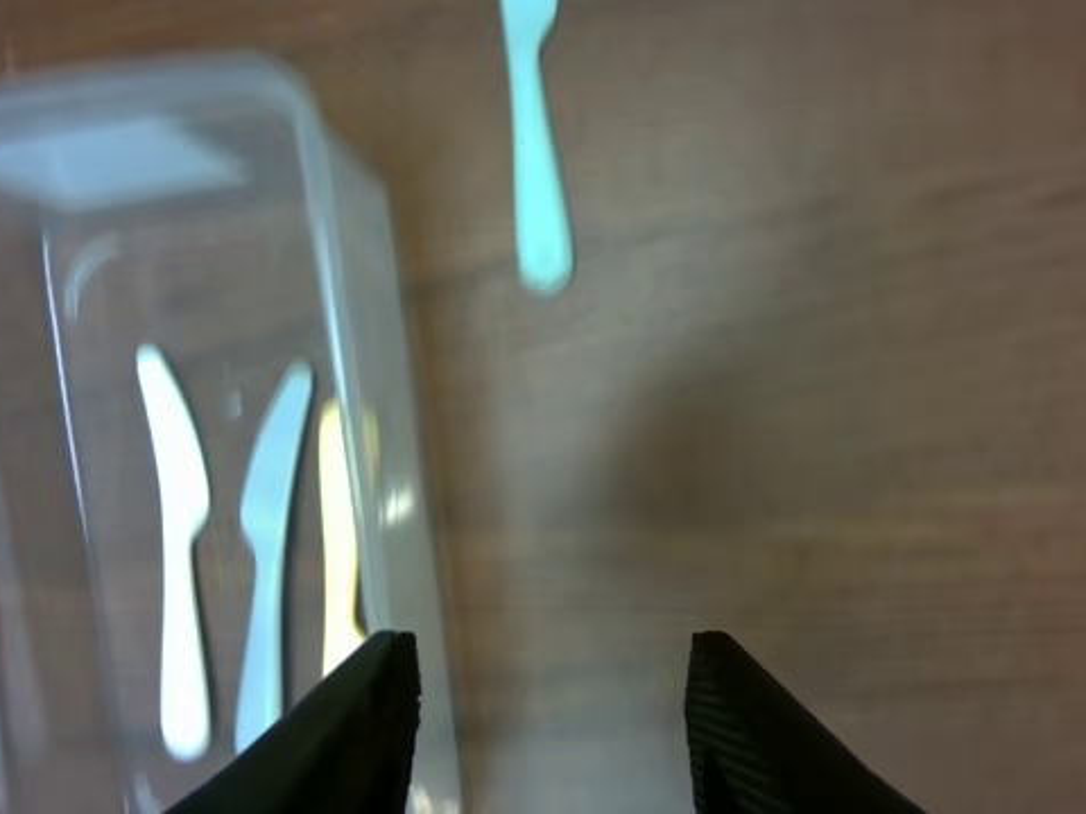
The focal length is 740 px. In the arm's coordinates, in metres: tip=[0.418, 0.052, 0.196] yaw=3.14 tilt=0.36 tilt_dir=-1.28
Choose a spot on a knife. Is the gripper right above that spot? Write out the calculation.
Knife: at (265, 498)
Going straight down, the gripper lands at: (597, 451)
Gap right in the image ≈ -0.138 m
Gap up in the image ≈ -0.022 m
Image right, in the arm's axes = (cos(yaw), sin(yaw)) = (cos(3.14), sin(3.14)) = (-1.000, 0.002)
Image up, in the arm's axes = (-sin(yaw), cos(yaw)) = (-0.002, -1.000)
Move = gap right × image right + gap up × image up = -0.138 × (-1.000, 0.002) + (-0.022) × (-0.002, -1.000) = (0.138, 0.022) m
Goal = tip + move = (0.418, 0.052) + (0.138, 0.022) = (0.556, 0.074) m
Distance to move = √(0.138² + 0.022²) = 0.140 m
Lined up (within 0.02 m)? 0.140 ≥ 0.02, so no
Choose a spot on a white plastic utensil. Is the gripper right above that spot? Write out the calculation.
White plastic utensil: at (170, 426)
Going straight down, the gripper lands at: (597, 451)
Gap right in the image ≈ -0.182 m
Gap up in the image ≈ 0.007 m
Image right, in the arm's axes = (cos(yaw), sin(yaw)) = (cos(3.14), sin(3.14)) = (-1.000, 0.002)
Image up, in the arm's axes = (-sin(yaw), cos(yaw)) = (-0.002, -1.000)
Move = gap right × image right + gap up × image up = -0.182 × (-1.000, 0.002) + 0.007 × (-0.002, -1.000) = (0.182, -0.007) m
Goal = tip + move = (0.418, 0.052) + (0.182, -0.007) = (0.600, 0.045) m
Distance to move = √(0.182² + (-0.007)²) = 0.182 m
Lined up (within 0.02 m)? 0.182 ≥ 0.02, so no
